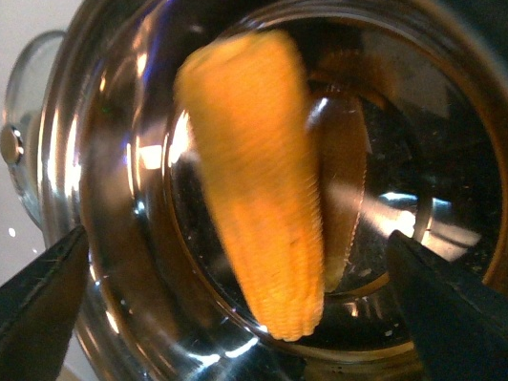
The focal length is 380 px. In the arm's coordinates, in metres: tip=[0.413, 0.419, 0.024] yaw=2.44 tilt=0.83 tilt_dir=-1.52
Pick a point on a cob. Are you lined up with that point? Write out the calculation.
Cob: at (259, 208)
Going straight down, the gripper lands at: (358, 209)
Offset right in the picture ≈ -0.022 m
Offset up in the picture ≈ 0.003 m
Picture right, in the arm's axes = (cos(yaw), sin(yaw)) = (cos(2.44), sin(2.44)) = (-0.764, 0.645)
Picture up, in the arm's axes = (-sin(yaw), cos(yaw)) = (-0.645, -0.764)
Move = offset right · picture right + offset up · picture up = -0.022 · (-0.764, 0.645) + 0.003 · (-0.645, -0.764) = (0.015, -0.016) m
New position = tip + move = (0.413, 0.419) + (0.015, -0.016) = (0.428, 0.403) m
Length of the move = √(0.015² + (-0.016)²) = 0.022 m
Lined up (within 0.02 m)? 0.022 ≥ 0.02, so no
